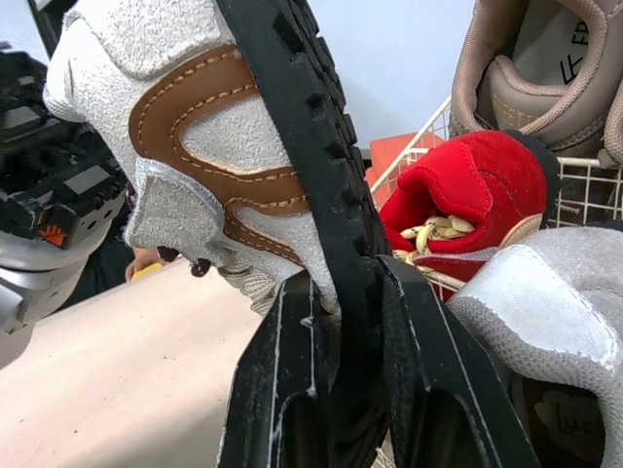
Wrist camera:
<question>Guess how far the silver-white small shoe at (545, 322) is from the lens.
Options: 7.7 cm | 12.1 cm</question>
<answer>7.7 cm</answer>
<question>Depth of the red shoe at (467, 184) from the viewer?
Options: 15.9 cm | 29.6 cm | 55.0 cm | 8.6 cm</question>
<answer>15.9 cm</answer>
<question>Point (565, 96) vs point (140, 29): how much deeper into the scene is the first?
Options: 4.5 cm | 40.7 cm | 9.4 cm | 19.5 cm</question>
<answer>9.4 cm</answer>
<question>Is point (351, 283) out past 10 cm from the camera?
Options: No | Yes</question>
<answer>No</answer>
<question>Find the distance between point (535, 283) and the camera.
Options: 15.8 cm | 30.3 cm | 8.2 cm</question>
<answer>8.2 cm</answer>
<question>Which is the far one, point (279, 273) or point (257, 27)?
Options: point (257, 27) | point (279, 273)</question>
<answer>point (279, 273)</answer>
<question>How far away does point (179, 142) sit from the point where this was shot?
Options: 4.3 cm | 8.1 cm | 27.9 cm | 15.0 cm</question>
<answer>8.1 cm</answer>
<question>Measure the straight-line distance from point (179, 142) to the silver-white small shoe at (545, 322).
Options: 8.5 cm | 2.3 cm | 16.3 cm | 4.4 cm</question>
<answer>8.5 cm</answer>
